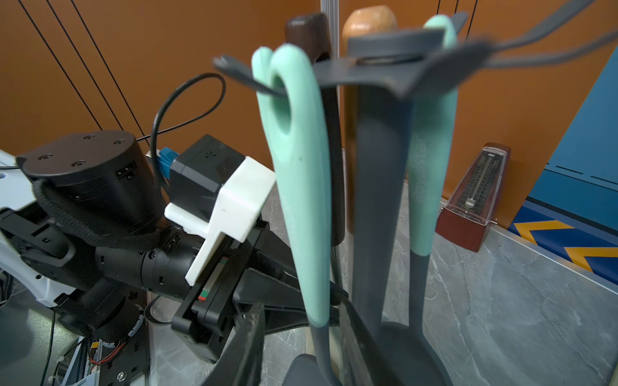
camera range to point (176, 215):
11.5 cm
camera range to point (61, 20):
41.7 cm
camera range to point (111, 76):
48.9 cm
